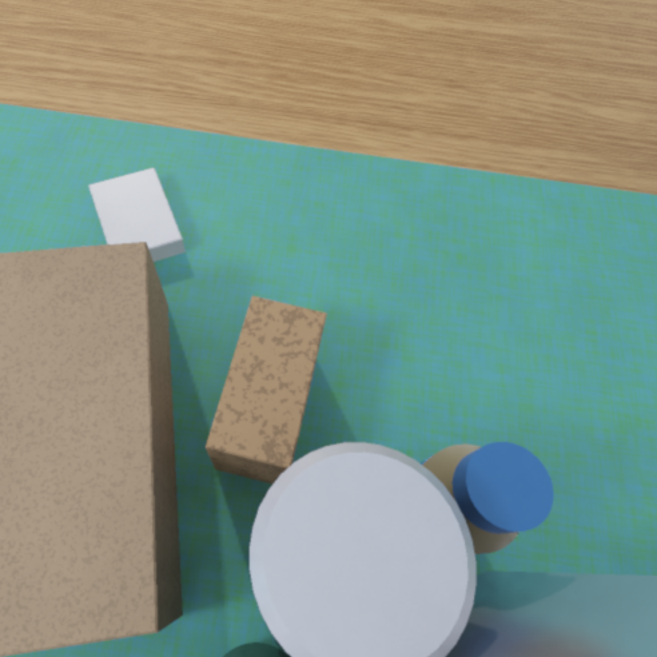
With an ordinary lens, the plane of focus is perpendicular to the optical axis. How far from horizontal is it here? 27°.
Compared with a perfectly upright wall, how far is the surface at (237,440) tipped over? 90°.
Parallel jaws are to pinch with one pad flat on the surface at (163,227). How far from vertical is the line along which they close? 0°.
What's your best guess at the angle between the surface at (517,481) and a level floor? 0°.
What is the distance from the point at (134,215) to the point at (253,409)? 16.5 cm.
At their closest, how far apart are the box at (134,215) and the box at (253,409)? 7.8 cm.
